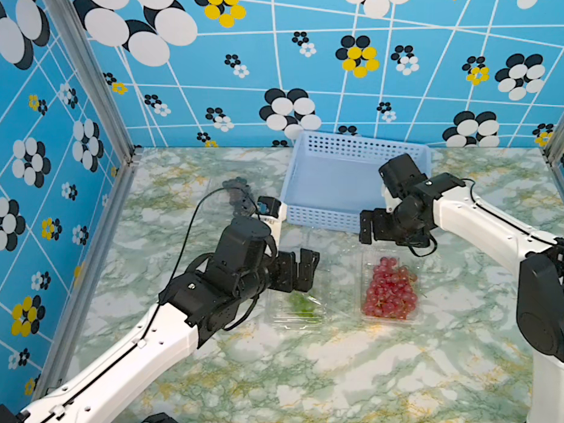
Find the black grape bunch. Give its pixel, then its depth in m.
(238, 193), 1.094 m
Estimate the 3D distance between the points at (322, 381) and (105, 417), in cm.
47.5
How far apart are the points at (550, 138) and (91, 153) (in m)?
1.207
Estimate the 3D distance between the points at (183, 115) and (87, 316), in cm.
54.1
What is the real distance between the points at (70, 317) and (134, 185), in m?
0.353
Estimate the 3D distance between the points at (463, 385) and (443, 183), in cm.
41.0
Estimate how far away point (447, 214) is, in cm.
66.3
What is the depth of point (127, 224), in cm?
108.1
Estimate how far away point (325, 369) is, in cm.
86.5
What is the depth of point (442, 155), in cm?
123.0
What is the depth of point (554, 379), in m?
0.575
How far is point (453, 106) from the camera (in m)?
1.166
